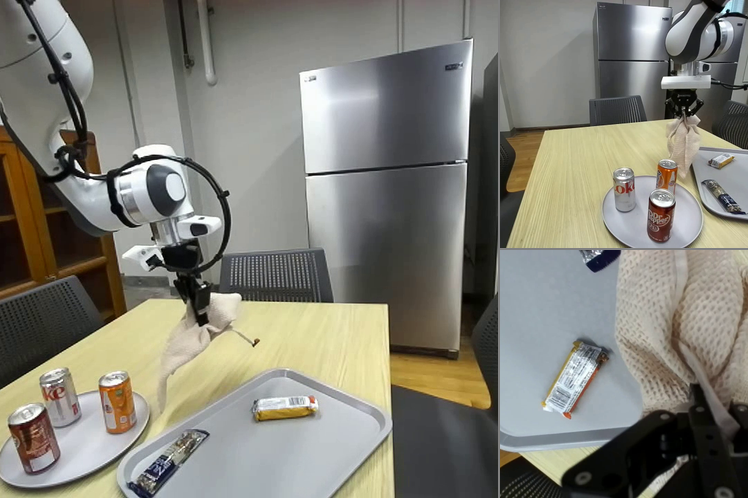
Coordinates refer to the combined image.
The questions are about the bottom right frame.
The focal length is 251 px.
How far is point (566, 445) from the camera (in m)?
0.40
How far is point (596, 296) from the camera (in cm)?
30.7
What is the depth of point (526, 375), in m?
0.36
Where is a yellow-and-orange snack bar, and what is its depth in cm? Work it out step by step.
Pixel: (573, 379)
Endpoints: (559, 372), (587, 387)
Apparent size = √((587 - 559)² + (387 - 372)²) = 32 px
True size ≈ 4.1 cm
Depth = focal length · true size / apparent size = 251 · 4.1 / 32 = 32.2 cm
